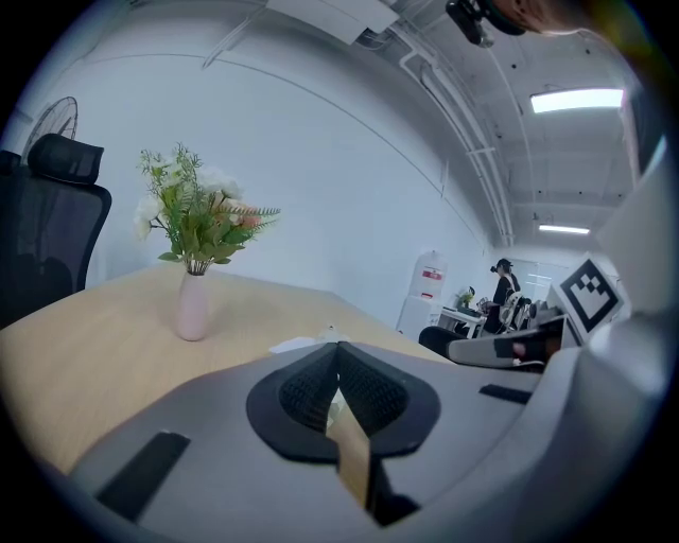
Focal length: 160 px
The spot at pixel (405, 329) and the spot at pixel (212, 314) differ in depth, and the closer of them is the spot at pixel (212, 314).
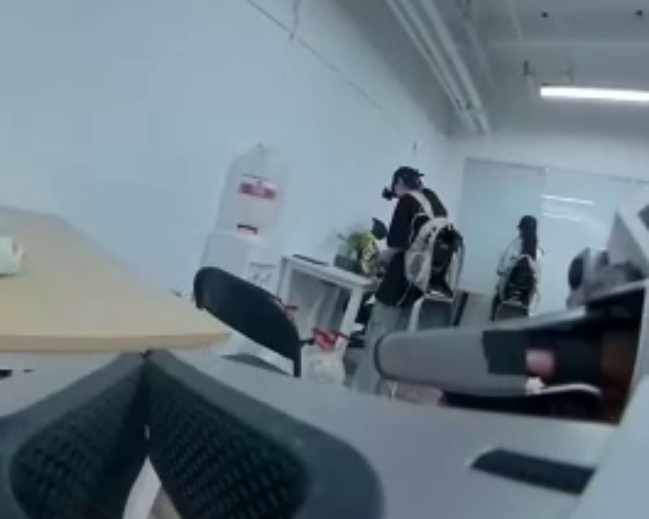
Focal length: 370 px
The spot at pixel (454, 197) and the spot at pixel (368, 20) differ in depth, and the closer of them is the spot at pixel (368, 20).
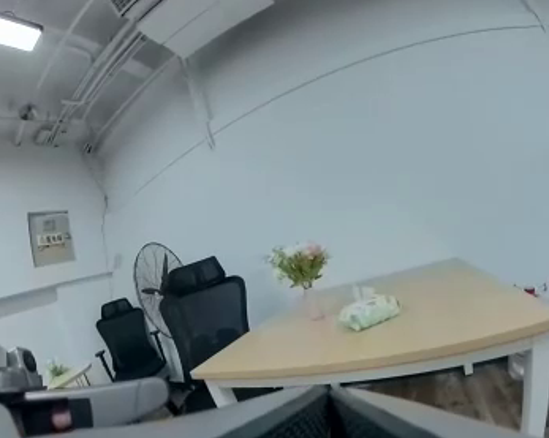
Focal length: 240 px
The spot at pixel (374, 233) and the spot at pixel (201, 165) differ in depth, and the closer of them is the spot at pixel (374, 233).
